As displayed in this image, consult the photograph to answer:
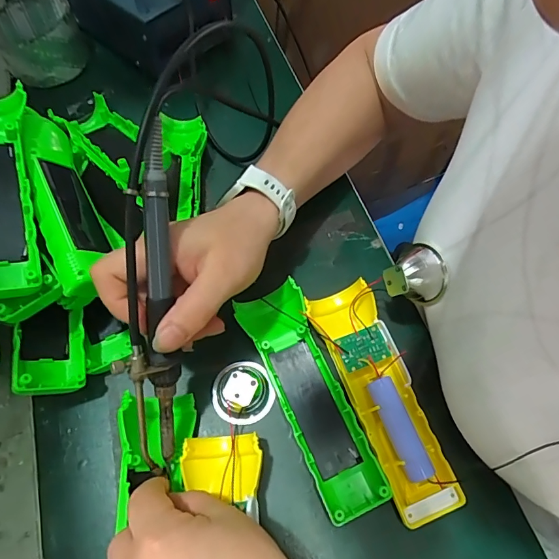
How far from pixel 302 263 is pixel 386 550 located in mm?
213

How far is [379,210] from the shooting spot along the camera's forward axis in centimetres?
120.1

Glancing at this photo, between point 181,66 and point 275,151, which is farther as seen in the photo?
point 181,66

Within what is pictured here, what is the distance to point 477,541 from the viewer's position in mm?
265

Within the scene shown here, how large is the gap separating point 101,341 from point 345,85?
27.9 cm

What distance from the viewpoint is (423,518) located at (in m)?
0.258

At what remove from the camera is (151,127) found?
211 mm

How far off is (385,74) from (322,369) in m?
0.232

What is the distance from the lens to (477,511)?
27.4 cm

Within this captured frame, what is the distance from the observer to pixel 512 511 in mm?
274

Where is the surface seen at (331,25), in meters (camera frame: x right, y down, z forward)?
(0.080, -0.390, 0.634)

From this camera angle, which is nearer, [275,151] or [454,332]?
[454,332]

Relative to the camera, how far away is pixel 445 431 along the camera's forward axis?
1.017 feet

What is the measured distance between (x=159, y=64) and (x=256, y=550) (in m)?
0.447

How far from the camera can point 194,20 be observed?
0.410 meters

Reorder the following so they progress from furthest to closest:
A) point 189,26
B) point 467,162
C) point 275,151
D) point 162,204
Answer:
point 189,26
point 275,151
point 467,162
point 162,204

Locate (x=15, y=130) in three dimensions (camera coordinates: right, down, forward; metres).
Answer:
(-0.185, -0.104, 0.289)

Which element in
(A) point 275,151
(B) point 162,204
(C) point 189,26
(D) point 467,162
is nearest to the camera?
(B) point 162,204

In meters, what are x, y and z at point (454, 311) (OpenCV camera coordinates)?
(0.116, 0.021, 0.273)

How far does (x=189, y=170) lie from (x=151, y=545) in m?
0.289

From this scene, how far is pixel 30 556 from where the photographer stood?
25.6 centimetres

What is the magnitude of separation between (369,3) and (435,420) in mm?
614

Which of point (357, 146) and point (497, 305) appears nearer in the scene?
point (497, 305)
